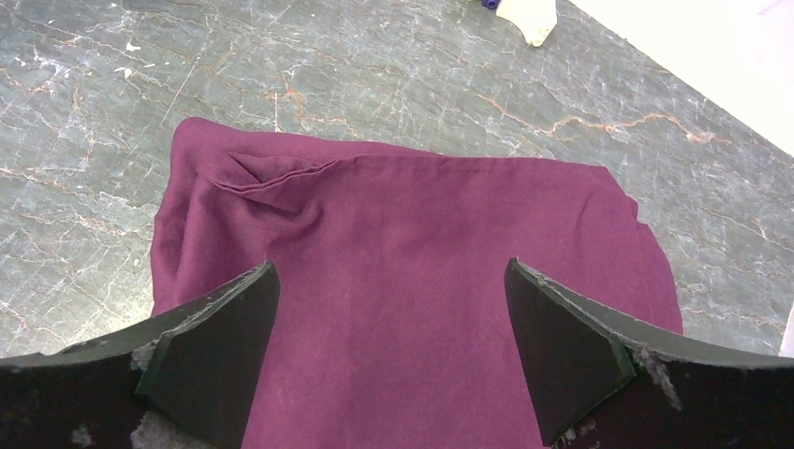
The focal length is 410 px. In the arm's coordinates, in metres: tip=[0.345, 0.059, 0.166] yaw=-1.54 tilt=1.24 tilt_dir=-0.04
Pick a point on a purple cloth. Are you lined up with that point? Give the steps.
Purple cloth: pixel (389, 226)
Spot straight below the gripper: (358, 310)
Offset right in the picture ~ 0.018 m
Offset up in the picture ~ 0.051 m
Picture right, in the arm's axes = (cos(yaw), sin(yaw)) = (cos(-1.54), sin(-1.54)) = (0.031, -1.000)
Picture up, in the arm's axes = (-sin(yaw), cos(yaw)) = (1.000, 0.031)
Move = offset right * picture right + offset up * picture up = 0.018 * (0.031, -1.000) + 0.051 * (1.000, 0.031) = (0.052, -0.016) m
New position = tip + move = (0.345, 0.059) + (0.052, -0.016) = (0.397, 0.043) m
Length of the move = sqrt(0.052**2 + (-0.016)**2) = 0.054 m
Lined up (within 0.02 m)? 0.054 >= 0.02, so no
